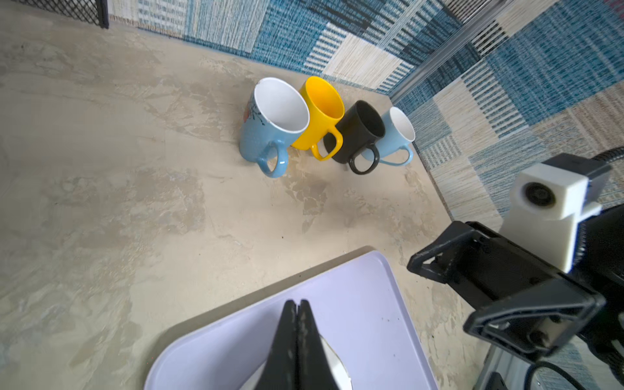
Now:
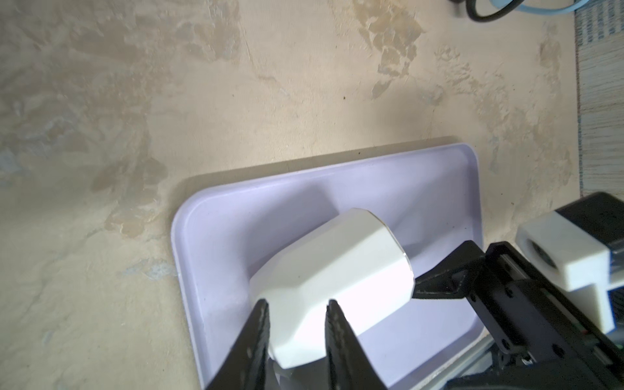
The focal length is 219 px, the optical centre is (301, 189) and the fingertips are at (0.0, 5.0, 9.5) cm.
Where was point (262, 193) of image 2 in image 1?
[225, 331]
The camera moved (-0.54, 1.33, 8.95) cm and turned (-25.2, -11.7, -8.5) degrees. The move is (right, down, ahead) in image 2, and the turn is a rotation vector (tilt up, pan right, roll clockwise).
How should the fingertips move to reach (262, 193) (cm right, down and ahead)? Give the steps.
In image 1: (225, 331)
Lens distortion: small, but non-square pixels can throw off triangulation
Depth ≈ 19.7 cm
Right of the camera = (x - centre x) · depth / focal length = (262 - 301) · 19.7 / 219 = -3.5 cm
Down from the camera = (y - centre y) · depth / focal length = (193 - 189) · 19.7 / 219 = 0.4 cm
From the fingertips = (right, down, depth) - fingertips = (-3.5, 0.4, 19.7) - (0.0, 5.0, 9.5) = (-3.5, -4.6, 10.2) cm
Is that point where the fingertips would close? no
